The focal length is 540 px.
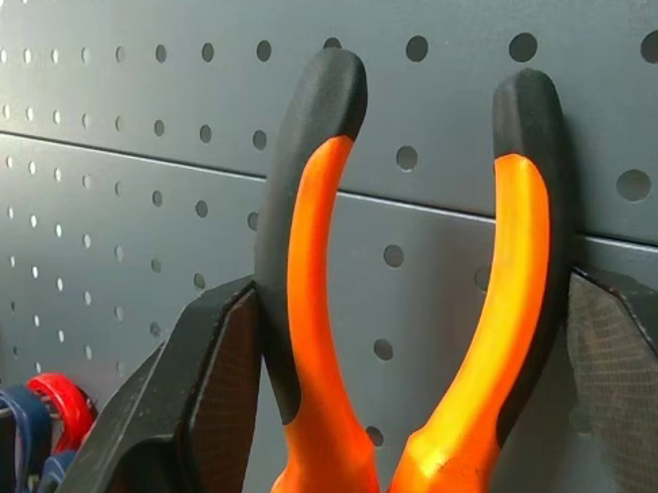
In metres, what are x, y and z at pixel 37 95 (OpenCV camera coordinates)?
(-0.127, -0.066, 0.237)

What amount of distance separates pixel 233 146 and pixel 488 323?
10.1cm

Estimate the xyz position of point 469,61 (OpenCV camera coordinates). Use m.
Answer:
(0.030, -0.040, 0.113)

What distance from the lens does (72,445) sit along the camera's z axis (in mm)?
229

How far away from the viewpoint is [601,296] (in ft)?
0.262

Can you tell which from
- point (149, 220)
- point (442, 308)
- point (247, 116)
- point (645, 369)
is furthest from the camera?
point (149, 220)

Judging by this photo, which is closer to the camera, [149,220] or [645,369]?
[645,369]

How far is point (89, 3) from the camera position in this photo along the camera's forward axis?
7.97 inches

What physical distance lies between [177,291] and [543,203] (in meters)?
0.134

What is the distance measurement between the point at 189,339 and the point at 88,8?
179 mm

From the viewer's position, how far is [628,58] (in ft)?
0.307

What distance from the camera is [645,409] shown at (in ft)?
0.222

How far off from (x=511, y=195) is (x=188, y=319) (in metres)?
0.055

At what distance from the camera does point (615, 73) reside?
95 millimetres

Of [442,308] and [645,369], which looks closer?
[645,369]

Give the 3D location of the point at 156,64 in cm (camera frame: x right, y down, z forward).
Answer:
(-5.8, -6.1, 18.1)

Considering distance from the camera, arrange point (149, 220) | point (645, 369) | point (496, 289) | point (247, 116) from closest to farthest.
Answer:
point (645, 369), point (496, 289), point (247, 116), point (149, 220)

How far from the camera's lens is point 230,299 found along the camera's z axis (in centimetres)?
8.2

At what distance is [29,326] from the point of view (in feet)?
0.880

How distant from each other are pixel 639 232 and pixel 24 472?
0.249 meters

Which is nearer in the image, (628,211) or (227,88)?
(628,211)

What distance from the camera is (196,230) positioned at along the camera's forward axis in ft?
0.575
